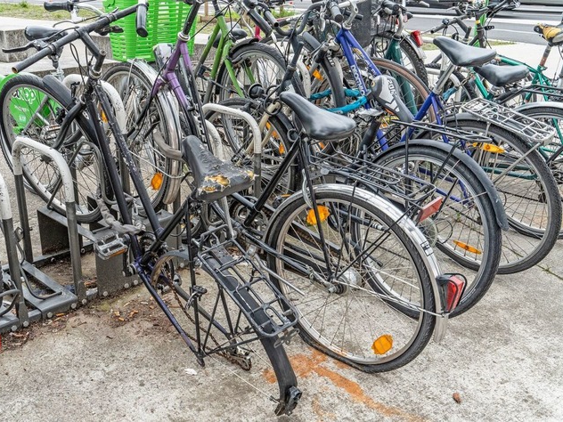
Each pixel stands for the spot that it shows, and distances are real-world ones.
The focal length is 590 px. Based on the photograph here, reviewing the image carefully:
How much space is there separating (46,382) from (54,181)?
1767 millimetres

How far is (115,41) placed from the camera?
4.16 m

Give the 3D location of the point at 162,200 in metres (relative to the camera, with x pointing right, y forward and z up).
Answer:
(-0.70, 3.51, 0.06)

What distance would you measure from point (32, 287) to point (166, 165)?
99 cm

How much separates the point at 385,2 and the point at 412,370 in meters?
3.02

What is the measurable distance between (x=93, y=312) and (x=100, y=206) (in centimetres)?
58

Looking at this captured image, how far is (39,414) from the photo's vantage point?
2413mm

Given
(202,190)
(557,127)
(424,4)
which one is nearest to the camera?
(202,190)

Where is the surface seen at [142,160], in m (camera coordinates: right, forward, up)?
(-0.83, 3.55, 0.30)

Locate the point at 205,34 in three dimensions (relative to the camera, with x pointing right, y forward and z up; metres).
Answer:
(-1.13, 8.83, 2.62)

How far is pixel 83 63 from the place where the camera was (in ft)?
17.3

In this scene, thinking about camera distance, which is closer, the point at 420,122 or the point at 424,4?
the point at 420,122

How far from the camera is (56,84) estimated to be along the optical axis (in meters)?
3.25

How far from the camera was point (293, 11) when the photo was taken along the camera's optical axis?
42.8 ft

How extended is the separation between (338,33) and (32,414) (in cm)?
280

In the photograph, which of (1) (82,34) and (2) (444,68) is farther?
(2) (444,68)

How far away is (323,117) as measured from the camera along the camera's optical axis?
96.6 inches

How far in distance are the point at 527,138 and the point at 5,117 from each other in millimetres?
3358

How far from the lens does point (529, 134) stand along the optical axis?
3.31 m

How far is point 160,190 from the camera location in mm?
3503

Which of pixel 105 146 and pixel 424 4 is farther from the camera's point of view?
pixel 424 4

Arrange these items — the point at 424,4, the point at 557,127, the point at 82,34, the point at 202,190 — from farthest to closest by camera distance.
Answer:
the point at 424,4, the point at 557,127, the point at 82,34, the point at 202,190

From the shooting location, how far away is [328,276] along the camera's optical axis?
8.73 feet
